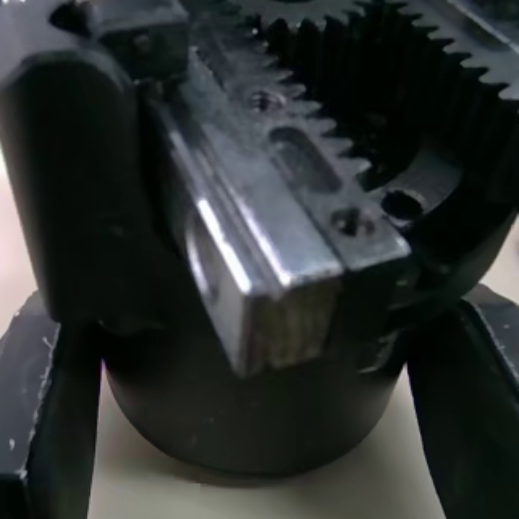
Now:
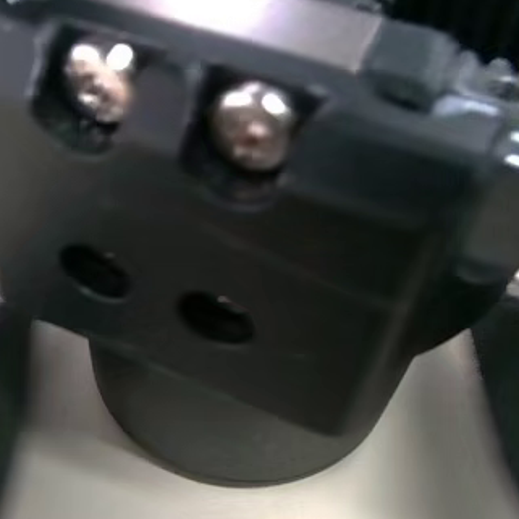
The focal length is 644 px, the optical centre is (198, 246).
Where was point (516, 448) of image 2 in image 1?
on the gripper
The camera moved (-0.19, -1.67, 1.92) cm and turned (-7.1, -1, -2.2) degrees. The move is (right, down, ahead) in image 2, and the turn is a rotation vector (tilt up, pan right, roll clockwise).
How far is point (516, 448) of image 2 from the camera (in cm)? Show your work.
Match in image 1: it moves with the camera, so can't triangulate
Depth ~ 8.4 cm
